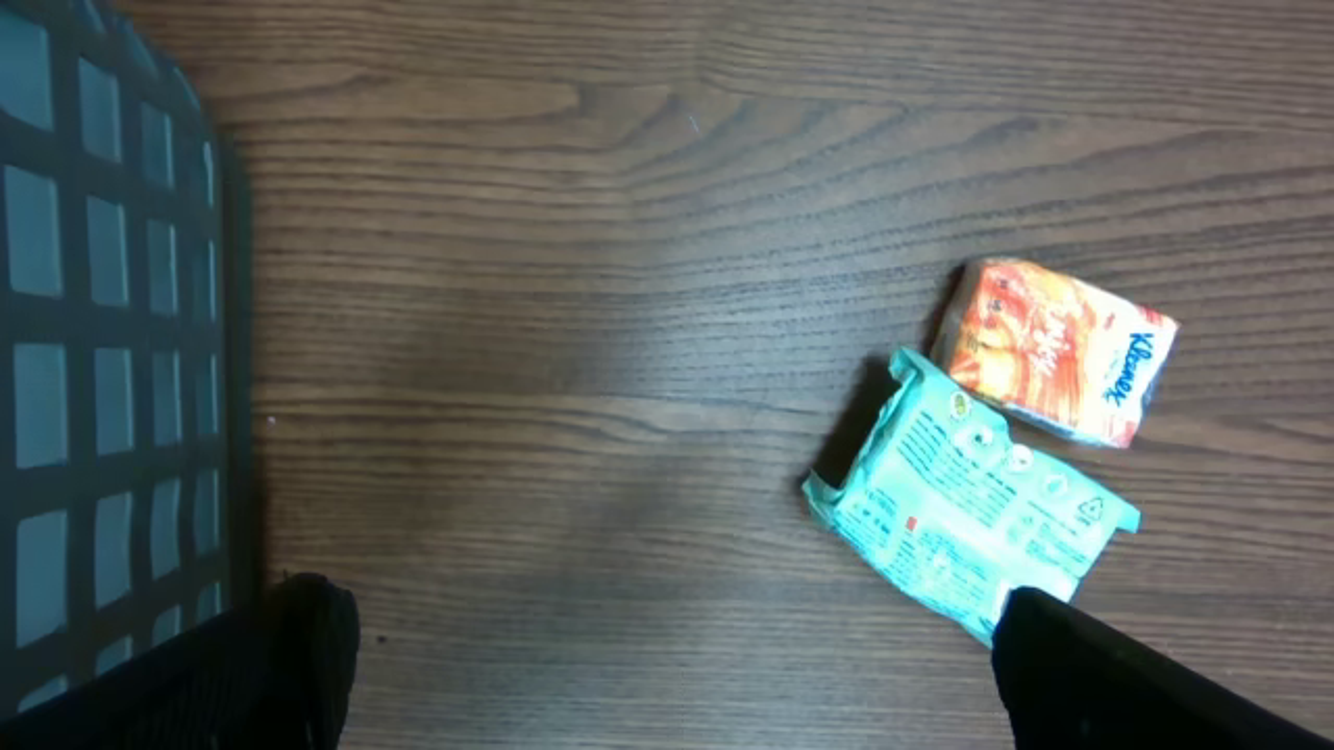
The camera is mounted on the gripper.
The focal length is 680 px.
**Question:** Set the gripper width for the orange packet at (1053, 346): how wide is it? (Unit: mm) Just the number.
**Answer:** 56

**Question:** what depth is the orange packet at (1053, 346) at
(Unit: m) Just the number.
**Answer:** 0.25

